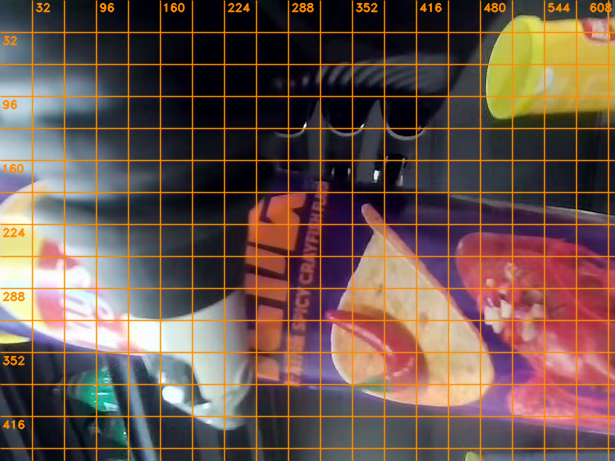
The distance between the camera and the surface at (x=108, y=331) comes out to 9.2 cm.
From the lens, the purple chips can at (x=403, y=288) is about 8.6 cm away.
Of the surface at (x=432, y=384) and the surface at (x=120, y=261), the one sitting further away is the surface at (x=432, y=384).
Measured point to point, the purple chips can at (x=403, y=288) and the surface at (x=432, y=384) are 3.1 cm apart.
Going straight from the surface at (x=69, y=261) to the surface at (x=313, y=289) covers 7.4 cm.
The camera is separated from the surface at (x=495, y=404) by 8.8 cm.
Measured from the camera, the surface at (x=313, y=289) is 8.6 cm away.
